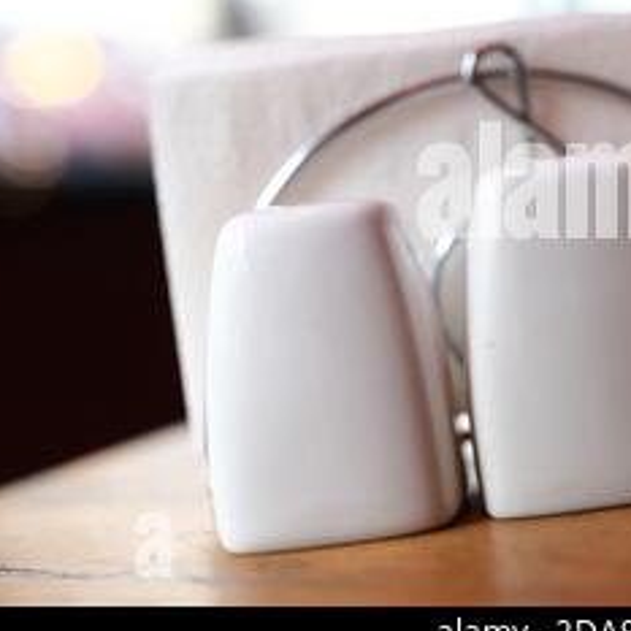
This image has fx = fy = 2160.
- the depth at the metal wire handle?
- ~49.8 cm.
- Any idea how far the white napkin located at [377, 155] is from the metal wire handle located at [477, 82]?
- ~3.0 cm.
